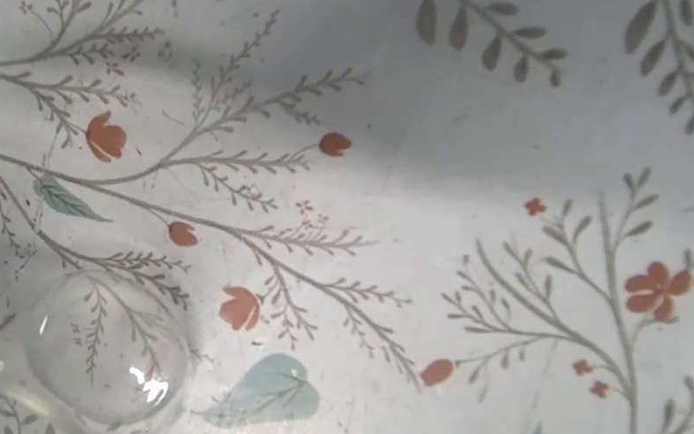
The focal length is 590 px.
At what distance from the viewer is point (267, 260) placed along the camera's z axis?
0.15 meters

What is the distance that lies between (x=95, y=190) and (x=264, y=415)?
75mm

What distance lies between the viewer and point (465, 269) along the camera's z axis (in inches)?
6.28

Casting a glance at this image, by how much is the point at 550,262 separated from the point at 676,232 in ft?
0.09

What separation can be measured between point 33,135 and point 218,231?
56 mm

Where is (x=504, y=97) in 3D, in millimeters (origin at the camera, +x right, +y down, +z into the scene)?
(33, -25, 151)

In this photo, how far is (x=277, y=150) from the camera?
0.15 meters

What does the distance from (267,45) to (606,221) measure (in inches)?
3.42

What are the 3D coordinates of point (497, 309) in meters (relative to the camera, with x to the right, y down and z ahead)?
(0.034, 0.022, 0.162)

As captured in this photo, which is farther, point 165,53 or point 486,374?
point 486,374

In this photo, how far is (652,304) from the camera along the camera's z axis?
164 mm

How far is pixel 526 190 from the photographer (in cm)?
15.6

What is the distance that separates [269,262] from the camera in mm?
155

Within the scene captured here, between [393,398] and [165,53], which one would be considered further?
[393,398]

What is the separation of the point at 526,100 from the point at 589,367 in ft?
0.21

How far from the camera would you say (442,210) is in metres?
0.16

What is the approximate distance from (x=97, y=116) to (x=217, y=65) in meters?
0.03

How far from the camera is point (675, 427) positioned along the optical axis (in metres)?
0.17

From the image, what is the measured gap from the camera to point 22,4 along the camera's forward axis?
136 millimetres

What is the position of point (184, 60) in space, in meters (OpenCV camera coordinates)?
(-0.041, -0.037, 0.143)
